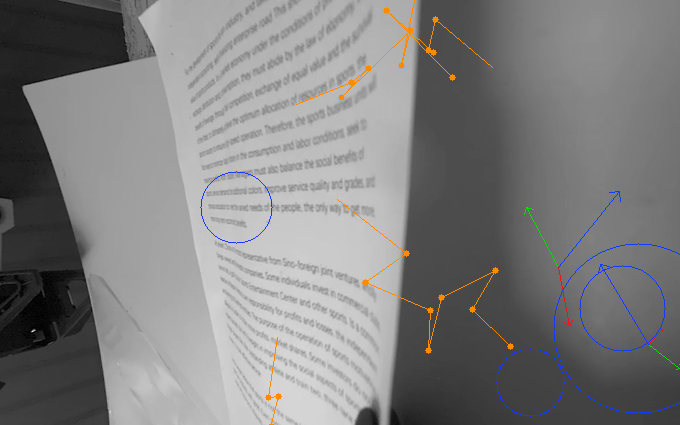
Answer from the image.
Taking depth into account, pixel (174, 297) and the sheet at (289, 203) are 18.2 cm apart.
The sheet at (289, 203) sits 11.2 cm from the camera.
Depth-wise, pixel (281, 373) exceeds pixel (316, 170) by 3.8 cm.
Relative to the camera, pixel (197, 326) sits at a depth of 23.9 cm.
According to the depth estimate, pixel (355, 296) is 9.4 cm from the camera.
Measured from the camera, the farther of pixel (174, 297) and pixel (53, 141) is pixel (53, 141).
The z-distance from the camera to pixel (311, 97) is 9.3 cm.
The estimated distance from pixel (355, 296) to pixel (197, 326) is 18.3 cm.
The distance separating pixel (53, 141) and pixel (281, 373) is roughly 29.4 cm.
